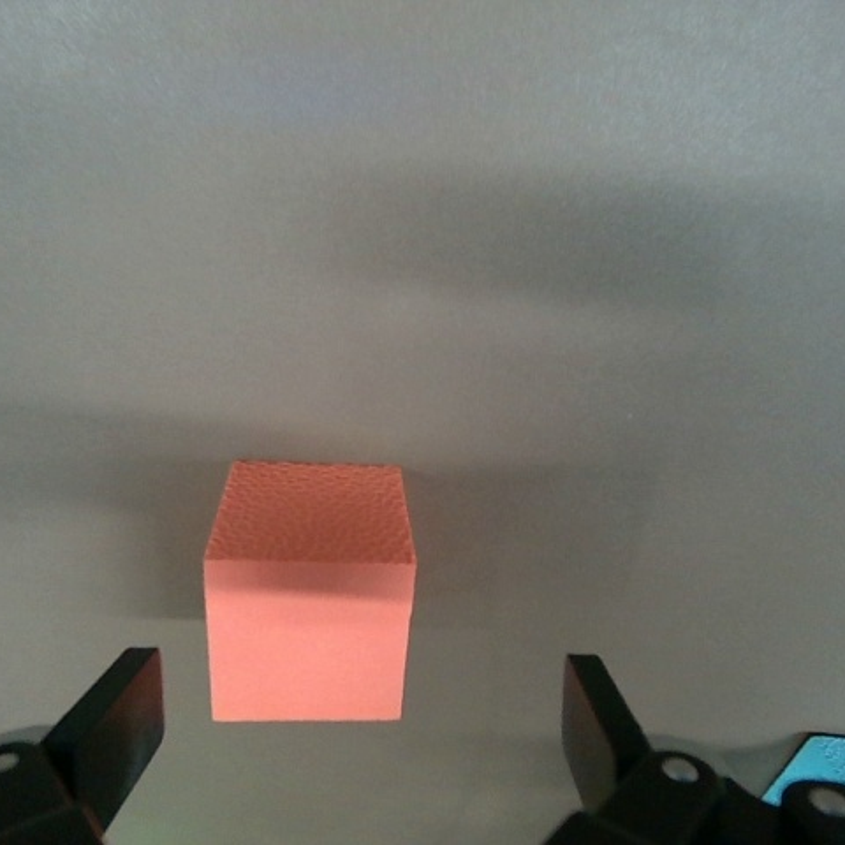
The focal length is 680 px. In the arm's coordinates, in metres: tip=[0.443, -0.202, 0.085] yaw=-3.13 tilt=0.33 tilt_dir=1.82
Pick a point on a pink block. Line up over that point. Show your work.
Pink block: at (308, 553)
Where the gripper would land: (360, 593)
Error right in the picture ~ -0.014 m
Error up in the picture ~ 0.012 m
Picture right, in the arm's axes = (cos(yaw), sin(yaw)) = (cos(-3.13), sin(-3.13)) = (-1.000, -0.012)
Picture up, in the arm's axes = (-sin(yaw), cos(yaw)) = (0.012, -1.000)
Move = error right * picture right + error up * picture up = -0.014 * (-1.000, -0.012) + 0.012 * (0.012, -1.000) = (0.014, -0.012) m
Target = tip + move = (0.443, -0.202) + (0.014, -0.012) = (0.457, -0.214) m
Length of the move = sqrt(0.014**2 + (-0.012)**2) = 0.018 m
Lined up before the move (within 0.02 m)? 0.018 < 0.02, so yes
